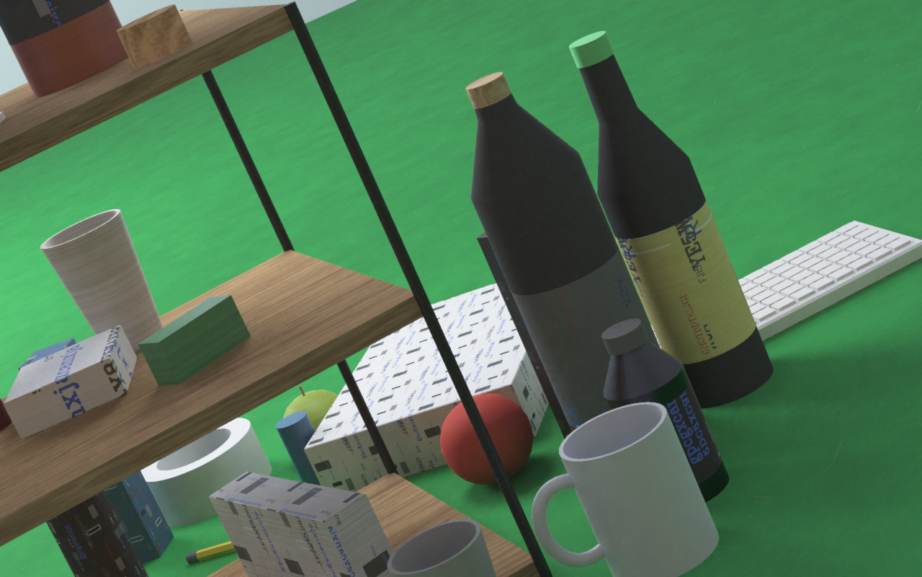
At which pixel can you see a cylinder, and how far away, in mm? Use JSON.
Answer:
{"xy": [154, 36], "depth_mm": 1274}

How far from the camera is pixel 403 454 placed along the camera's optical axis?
1.675m

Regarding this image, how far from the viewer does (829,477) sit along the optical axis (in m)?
1.348

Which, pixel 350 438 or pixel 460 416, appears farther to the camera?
pixel 350 438

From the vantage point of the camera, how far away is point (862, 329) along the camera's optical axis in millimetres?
1570

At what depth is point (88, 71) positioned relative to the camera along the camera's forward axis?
135.3 centimetres

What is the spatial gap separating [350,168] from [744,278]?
4.391 ft

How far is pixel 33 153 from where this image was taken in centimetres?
122.1

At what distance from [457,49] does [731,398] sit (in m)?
2.150

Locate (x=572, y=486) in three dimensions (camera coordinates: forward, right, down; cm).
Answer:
(131.3, 7.4, 13.1)

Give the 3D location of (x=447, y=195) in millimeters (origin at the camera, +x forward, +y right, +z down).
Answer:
(2582, -17, -122)

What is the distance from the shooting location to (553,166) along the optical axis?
1.443 metres

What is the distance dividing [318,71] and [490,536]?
1.256 feet

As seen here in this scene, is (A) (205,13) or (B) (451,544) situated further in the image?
(A) (205,13)

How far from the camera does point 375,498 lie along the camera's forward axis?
161.9 centimetres

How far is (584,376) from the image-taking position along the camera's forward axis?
1480mm

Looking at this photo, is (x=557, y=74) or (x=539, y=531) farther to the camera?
(x=557, y=74)

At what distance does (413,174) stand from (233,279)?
121.1 centimetres
